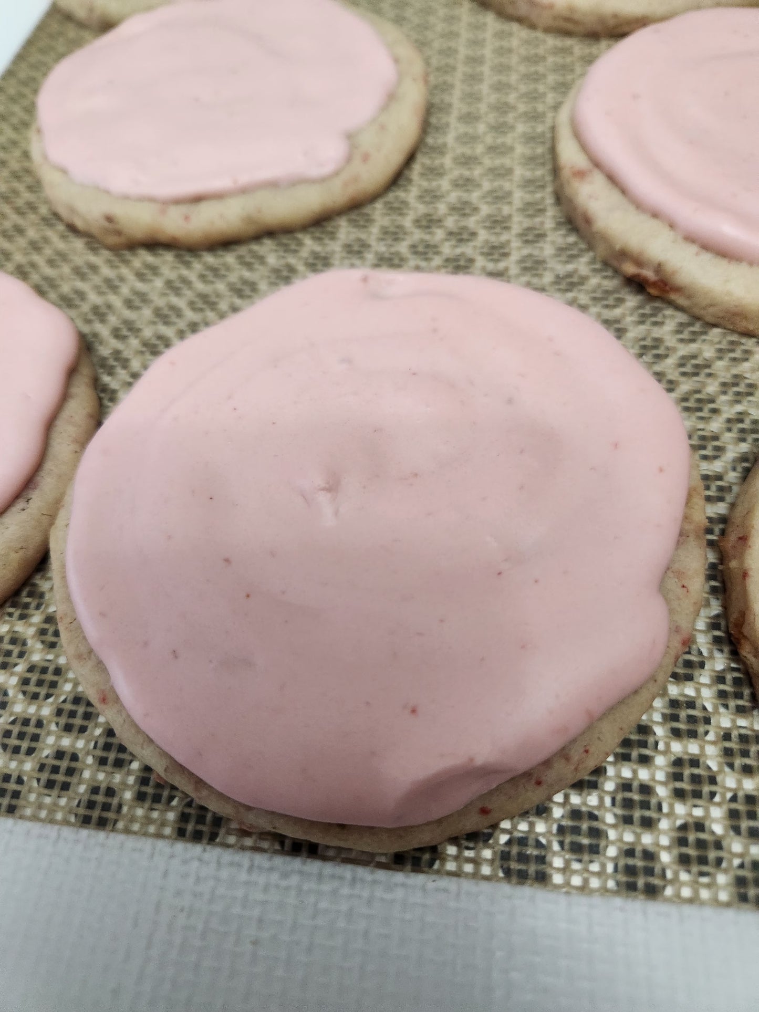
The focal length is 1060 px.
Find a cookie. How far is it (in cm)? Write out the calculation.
Position in the image: (381, 560)
Opposite edges: (62, 636), (699, 484)
Size in pixels = √((699 − 62)² + (636 − 484)²) = 655 px
True size ≈ 7.8 cm
Depth = focal length × true size / size in pixels = 1060 × 7.8 / 655 = 12.6 cm
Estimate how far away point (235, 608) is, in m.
0.123
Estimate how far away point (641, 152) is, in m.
0.163
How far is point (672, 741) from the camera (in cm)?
12.8
